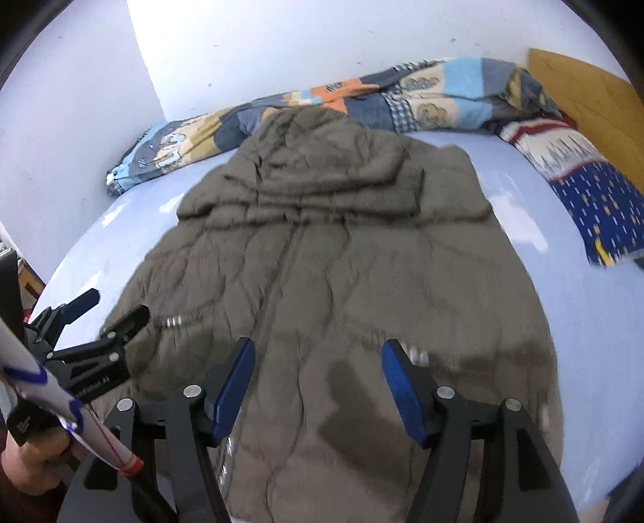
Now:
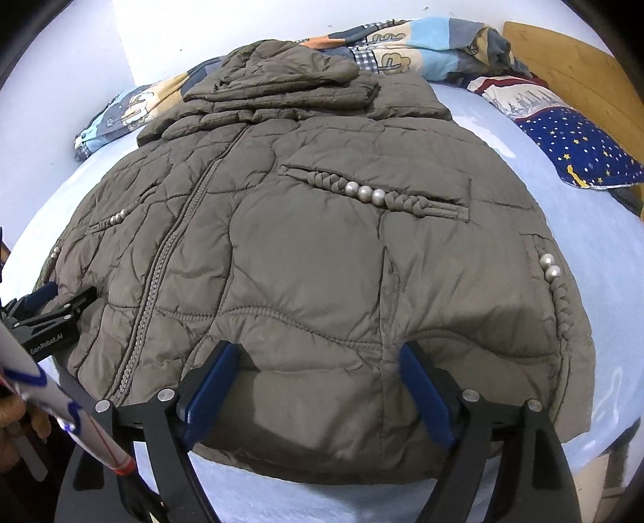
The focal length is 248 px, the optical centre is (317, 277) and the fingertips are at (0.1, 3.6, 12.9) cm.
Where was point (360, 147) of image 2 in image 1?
[410, 290]
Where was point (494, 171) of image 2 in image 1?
[524, 313]
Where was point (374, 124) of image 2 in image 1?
[422, 244]
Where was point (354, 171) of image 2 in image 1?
[405, 333]
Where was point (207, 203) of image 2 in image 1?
[275, 353]
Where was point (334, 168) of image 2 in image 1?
[388, 326]
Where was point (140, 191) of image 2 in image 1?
[195, 301]
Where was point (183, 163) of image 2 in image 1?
[238, 281]
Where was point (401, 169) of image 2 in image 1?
[447, 329]
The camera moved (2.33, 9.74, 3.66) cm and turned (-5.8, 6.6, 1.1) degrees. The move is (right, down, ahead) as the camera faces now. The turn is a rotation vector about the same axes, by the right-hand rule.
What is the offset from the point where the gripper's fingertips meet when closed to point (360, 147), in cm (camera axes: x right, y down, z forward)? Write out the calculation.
Same point in image 1: (410, 290)
Lens distortion: too large to triangulate
Depth by eye ≈ 18.6 cm
Right of the camera ≈ 3.6 cm
Down from the camera ≈ -11.0 cm
From the fingertips = (right, down, depth) - fingertips = (3.6, -11.0, 18.6) - (0.1, 3.6, 12.9) = (3.5, -14.6, 5.7) cm
Between the fingers? no
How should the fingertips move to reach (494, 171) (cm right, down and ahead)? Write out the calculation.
Same point in image 1: (524, 313)
Lens distortion: too large to triangulate
Depth by eye ≈ 14.8 cm
Right of the camera ≈ 14.3 cm
Down from the camera ≈ -8.6 cm
From the fingertips = (right, down, depth) - fingertips = (14.3, -8.6, 14.8) - (0.1, 3.6, 12.9) = (14.2, -12.2, 1.9) cm
Between the fingers? no
